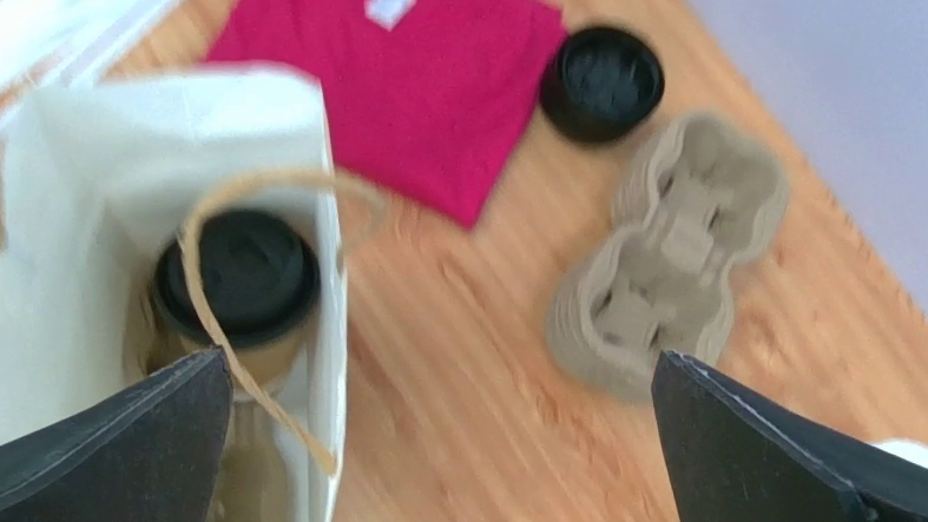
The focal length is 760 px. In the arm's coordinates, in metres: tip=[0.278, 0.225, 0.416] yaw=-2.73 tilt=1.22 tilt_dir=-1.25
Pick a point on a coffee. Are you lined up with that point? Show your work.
Coffee: at (237, 275)
Where the gripper would land if it went straight down: (305, 489)
Error right in the picture ≈ -0.050 m
Error up in the picture ≈ 0.097 m
Picture right, in the arm's axes = (cos(yaw), sin(yaw)) = (cos(-2.73), sin(-2.73)) = (-0.916, -0.400)
Picture up, in the arm's axes = (-sin(yaw), cos(yaw)) = (0.400, -0.916)
Move = error right · picture right + error up · picture up = -0.050 · (-0.916, -0.400) + 0.097 · (0.400, -0.916) = (0.085, -0.069) m
New position = tip + move = (0.278, 0.225) + (0.085, -0.069) = (0.363, 0.156) m
Distance to move = √(0.085² + (-0.069)²) = 0.109 m
Lined up (within 0.02 m)? 0.109 ≥ 0.02, so no
